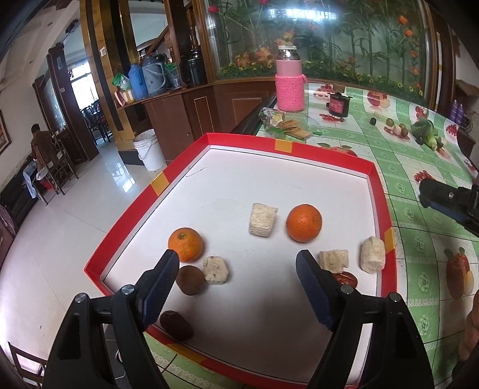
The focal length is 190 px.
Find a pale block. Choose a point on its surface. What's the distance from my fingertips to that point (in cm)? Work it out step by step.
Where the fingertips would meet: pixel (237, 250), depth ≈ 13.1 cm
Pale block: pixel (263, 219), depth ≈ 15.1 cm
Forward = object depth - fingertip depth = 15.1 - 13.1 = 2.0 cm
Right of the fingertips ≈ 2.1 cm
Down from the fingertips ≈ -2.0 cm
Total distance = √(forward² + right² + down²) = √(2.0² + 2.1² + (-2.0)²) = 3.5 cm
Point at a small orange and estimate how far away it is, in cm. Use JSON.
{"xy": [186, 244], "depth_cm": 14.1}
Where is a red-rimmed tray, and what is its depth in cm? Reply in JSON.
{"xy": [126, 221], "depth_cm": 16.9}
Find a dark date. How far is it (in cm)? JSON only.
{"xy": [176, 325], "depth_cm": 10.4}
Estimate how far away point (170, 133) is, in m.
1.43
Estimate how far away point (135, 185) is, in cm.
160.9
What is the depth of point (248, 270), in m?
0.15
